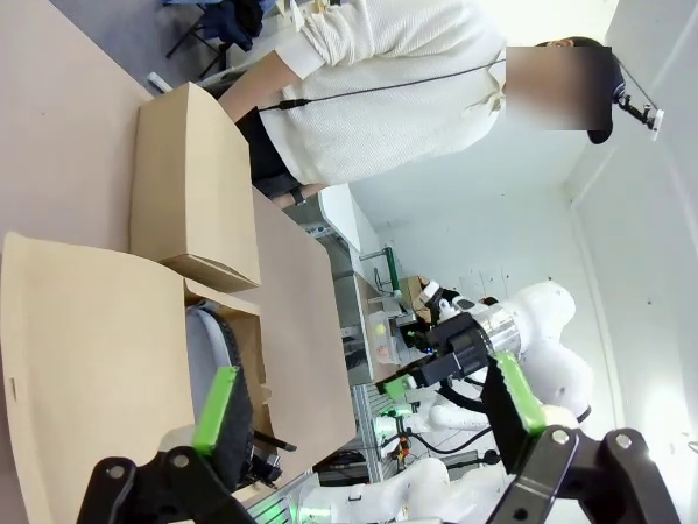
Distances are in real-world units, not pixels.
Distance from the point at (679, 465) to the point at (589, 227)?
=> about 7.4 ft
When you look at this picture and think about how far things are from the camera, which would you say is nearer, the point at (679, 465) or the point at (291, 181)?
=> the point at (291, 181)
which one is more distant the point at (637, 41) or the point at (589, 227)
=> the point at (589, 227)
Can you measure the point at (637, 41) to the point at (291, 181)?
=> about 8.9 ft
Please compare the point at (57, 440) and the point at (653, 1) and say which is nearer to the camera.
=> the point at (57, 440)
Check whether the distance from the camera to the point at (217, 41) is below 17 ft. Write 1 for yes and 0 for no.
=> 1
